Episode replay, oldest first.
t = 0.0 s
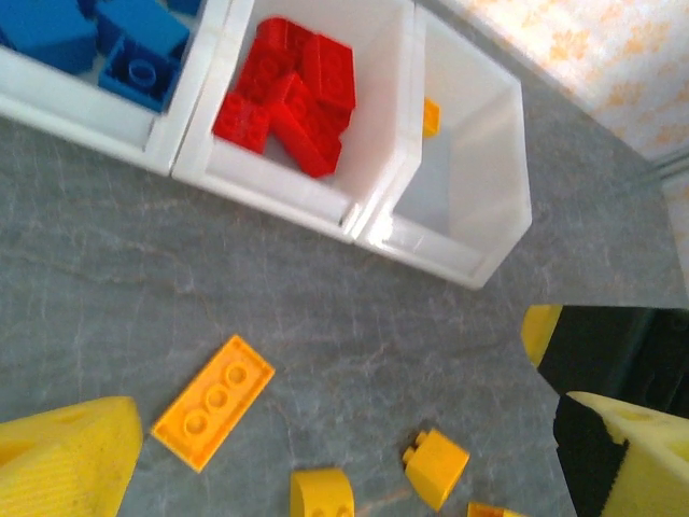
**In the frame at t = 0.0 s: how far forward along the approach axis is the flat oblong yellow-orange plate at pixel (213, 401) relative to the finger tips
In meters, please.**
About 0.099 metres

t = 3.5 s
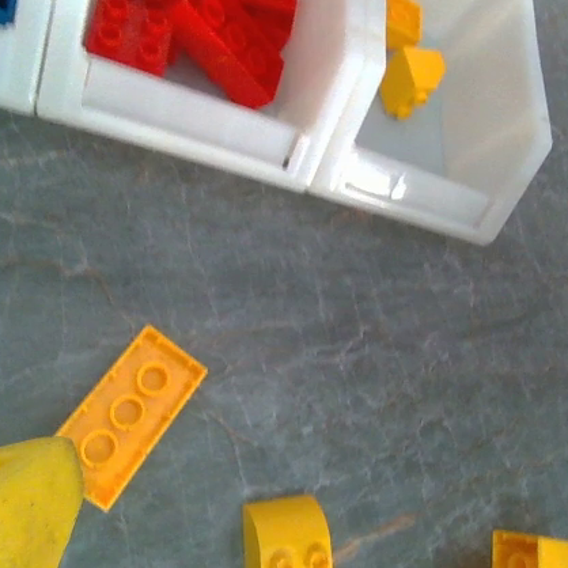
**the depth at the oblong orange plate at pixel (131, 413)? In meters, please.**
About 0.208 metres

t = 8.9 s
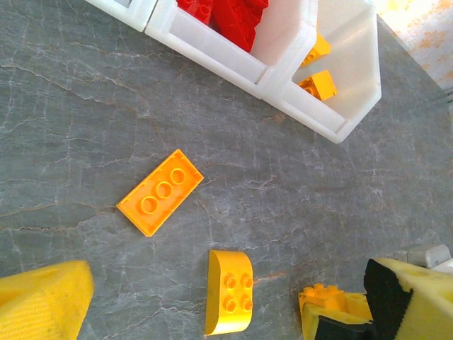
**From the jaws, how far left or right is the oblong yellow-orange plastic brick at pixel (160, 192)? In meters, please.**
0.050 metres to the left

